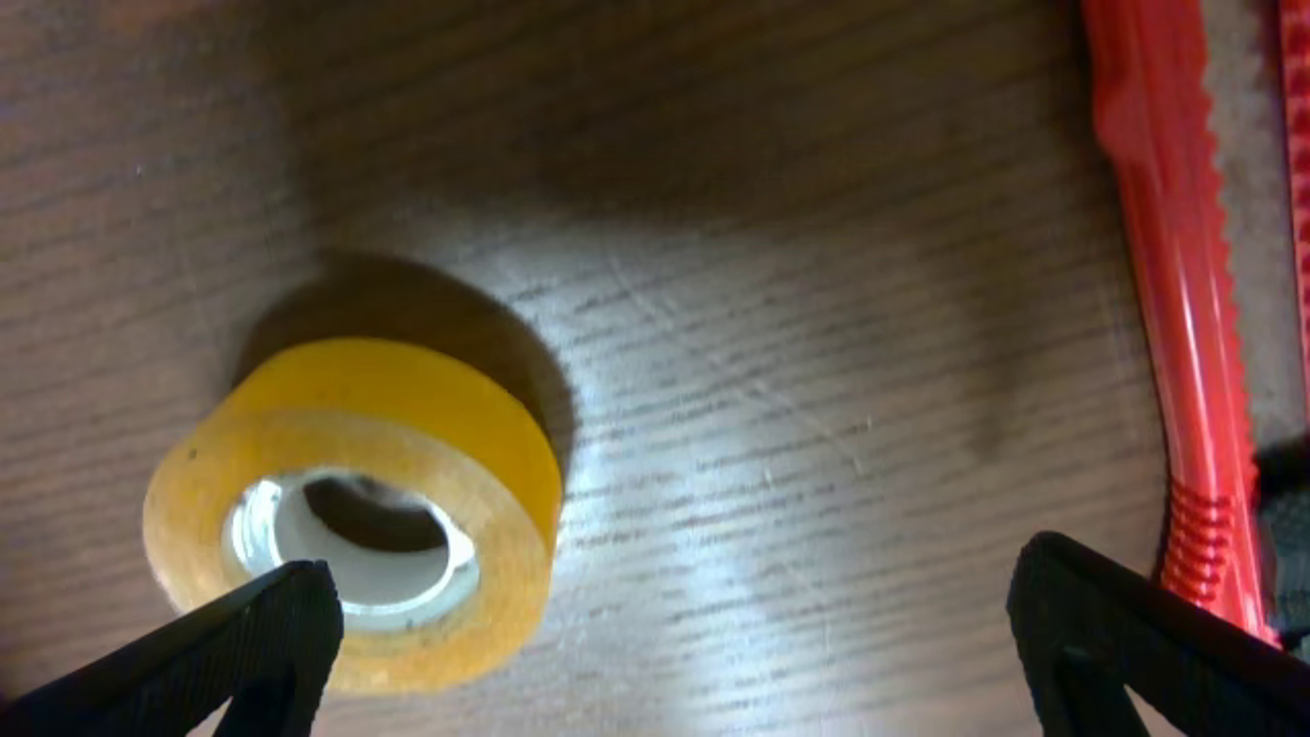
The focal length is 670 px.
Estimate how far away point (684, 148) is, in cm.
8.5
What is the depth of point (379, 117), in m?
0.083
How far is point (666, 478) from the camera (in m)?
0.109
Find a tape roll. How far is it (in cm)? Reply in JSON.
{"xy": [371, 410], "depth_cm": 8.3}
